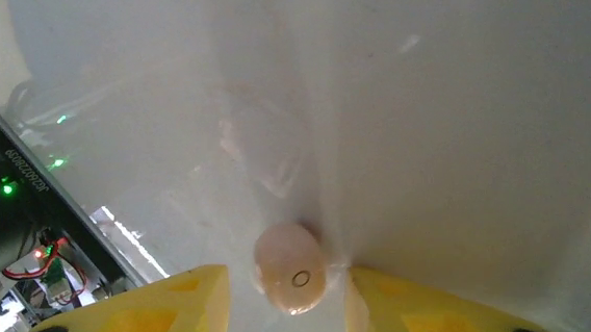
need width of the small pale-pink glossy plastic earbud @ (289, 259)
0.015 m
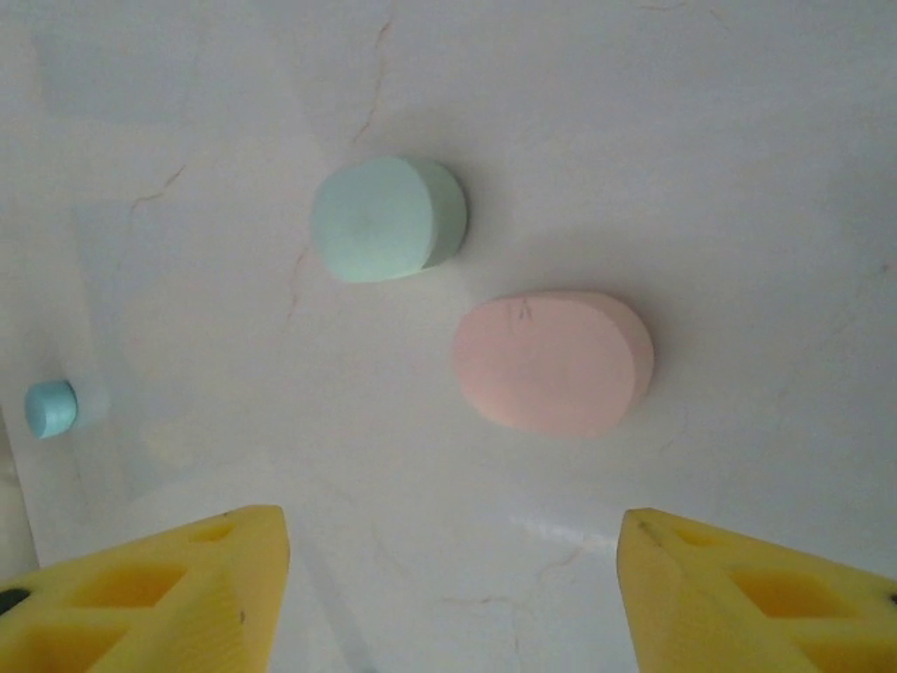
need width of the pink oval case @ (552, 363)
0.041 m
